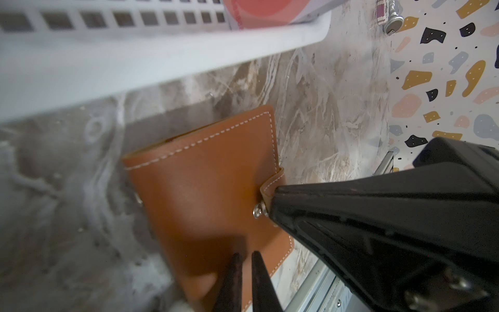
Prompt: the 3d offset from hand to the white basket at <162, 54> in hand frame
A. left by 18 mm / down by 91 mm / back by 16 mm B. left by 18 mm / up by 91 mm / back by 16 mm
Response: B. left by 18 mm / up by 91 mm / back by 16 mm

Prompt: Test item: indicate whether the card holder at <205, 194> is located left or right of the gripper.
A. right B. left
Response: B. left

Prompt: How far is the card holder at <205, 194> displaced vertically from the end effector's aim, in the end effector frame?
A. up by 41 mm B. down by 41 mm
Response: A. up by 41 mm

